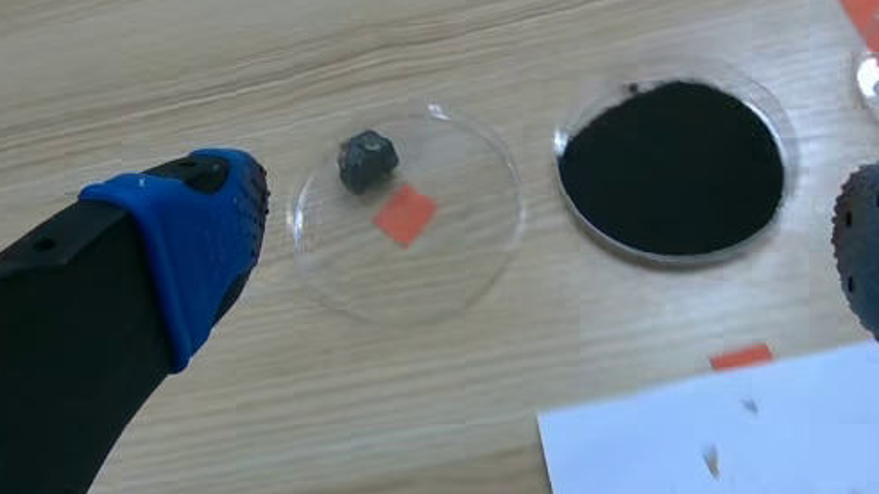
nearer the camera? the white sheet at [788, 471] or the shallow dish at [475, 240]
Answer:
The white sheet is nearer the lens.
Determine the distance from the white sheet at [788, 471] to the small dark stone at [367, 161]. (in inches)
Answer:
About 7.2 inches.
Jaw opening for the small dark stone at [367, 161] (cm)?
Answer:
I'd say 2.6 centimetres.
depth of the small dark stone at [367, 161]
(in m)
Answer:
I'd estimate 0.280 metres.
